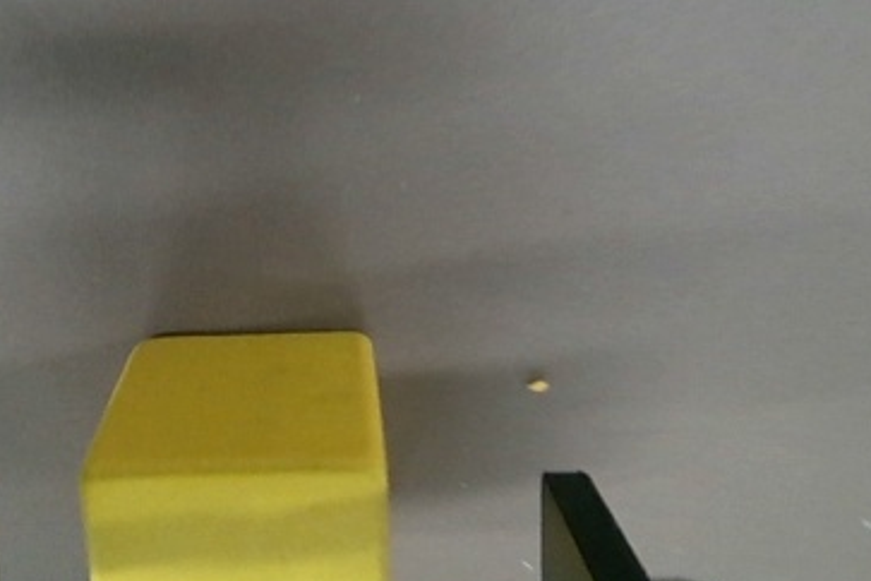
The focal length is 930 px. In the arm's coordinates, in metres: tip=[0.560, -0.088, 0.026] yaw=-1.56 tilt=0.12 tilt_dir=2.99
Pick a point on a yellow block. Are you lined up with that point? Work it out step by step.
Yellow block: at (245, 550)
Going straight down, the gripper lands at: (268, 493)
Offset right in the picture ≈ -0.003 m
Offset up in the picture ≈ -0.001 m
Picture right, in the arm's axes = (cos(yaw), sin(yaw)) = (cos(-1.56), sin(-1.56)) = (0.011, -1.000)
Picture up, in the arm's axes = (-sin(yaw), cos(yaw)) = (1.000, 0.011)
Move = offset right × picture right + offset up × picture up = -0.003 × (0.011, -1.000) + (-0.001) × (1.000, 0.011) = (-0.001, 0.003) m
Target = tip + move = (0.560, -0.088) + (-0.001, 0.003) = (0.559, -0.085) m
Distance to move = √((-0.001)² + 0.003²) = 0.003 m
Lined up (within 0.02 m)? 0.003 < 0.02, so yes
